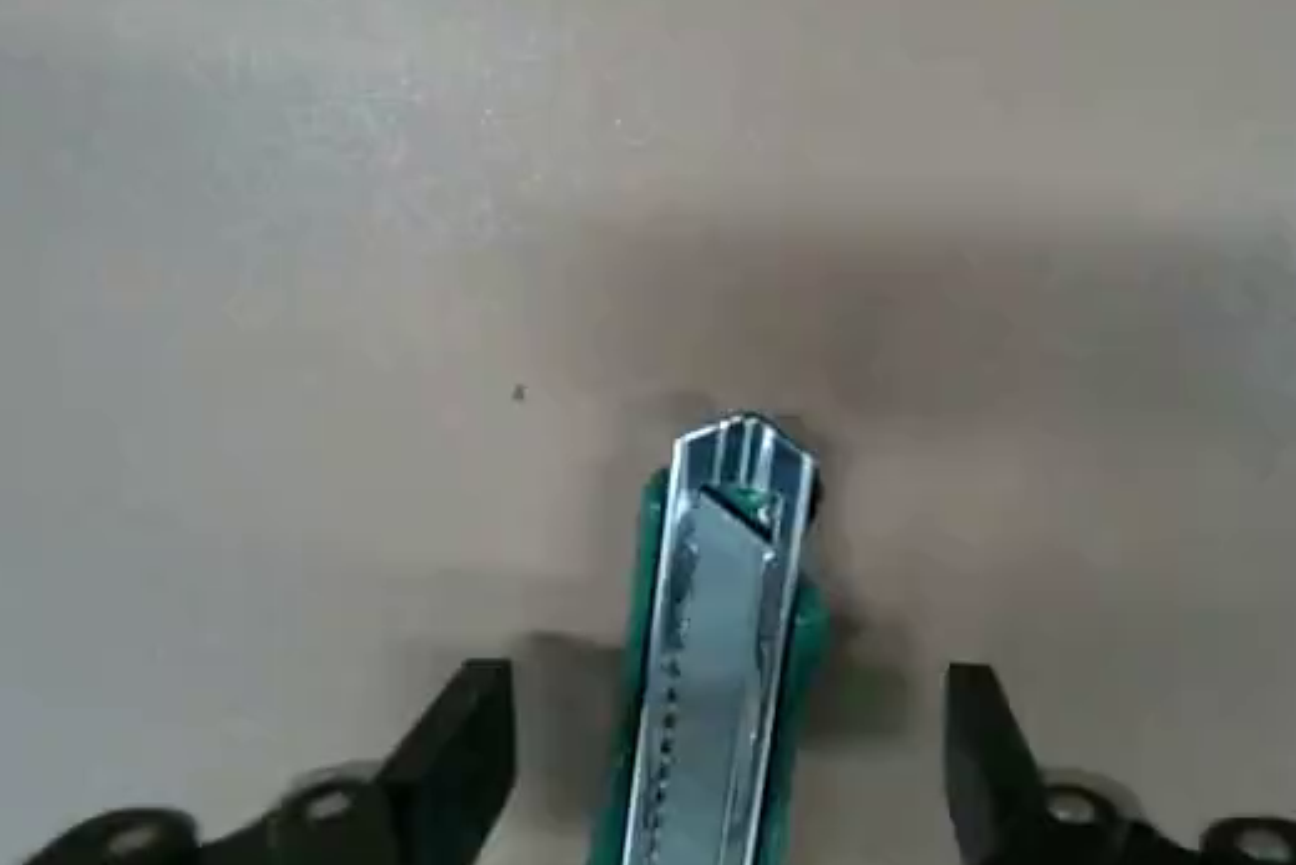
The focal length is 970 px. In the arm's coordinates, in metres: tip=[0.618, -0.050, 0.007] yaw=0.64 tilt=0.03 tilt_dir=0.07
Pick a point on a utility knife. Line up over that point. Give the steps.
Utility knife: at (711, 691)
Spot straight below the gripper: (733, 696)
Gap right in the image ≈ -0.004 m
Gap up in the image ≈ 0.005 m
Image right, in the arm's axes = (cos(yaw), sin(yaw)) = (cos(0.64), sin(0.64)) = (0.802, 0.597)
Image up, in the arm's axes = (-sin(yaw), cos(yaw)) = (-0.597, 0.802)
Move = gap right * image right + gap up * image up = -0.004 * (0.802, 0.597) + 0.005 * (-0.597, 0.802) = (-0.006, 0.002) m
Target = tip + move = (0.618, -0.050) + (-0.006, 0.002) = (0.612, -0.048) m
Distance to move = sqrt((-0.006)^2 + 0.002^2) = 0.006 m
Lined up before moving (within 0.02 m)? 0.006 < 0.02, so yes
